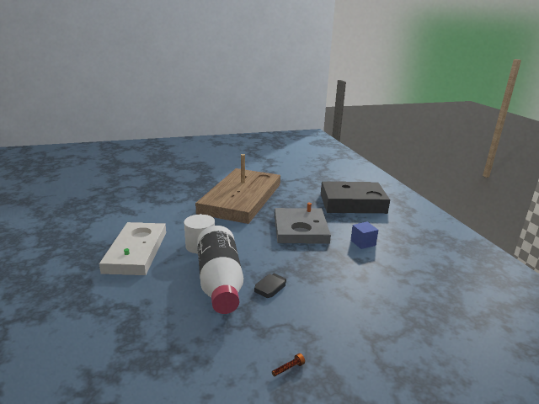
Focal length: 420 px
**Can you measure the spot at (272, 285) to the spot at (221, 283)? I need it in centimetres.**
~8cm

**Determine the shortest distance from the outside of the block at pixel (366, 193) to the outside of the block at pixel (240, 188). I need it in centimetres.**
~8cm

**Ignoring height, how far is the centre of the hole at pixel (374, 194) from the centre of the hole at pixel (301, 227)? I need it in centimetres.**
~17cm

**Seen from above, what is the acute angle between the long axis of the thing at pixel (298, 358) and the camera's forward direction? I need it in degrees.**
~54 degrees

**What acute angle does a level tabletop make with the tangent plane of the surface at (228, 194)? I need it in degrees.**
~1 degree

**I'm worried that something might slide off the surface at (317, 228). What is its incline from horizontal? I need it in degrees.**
~0 degrees

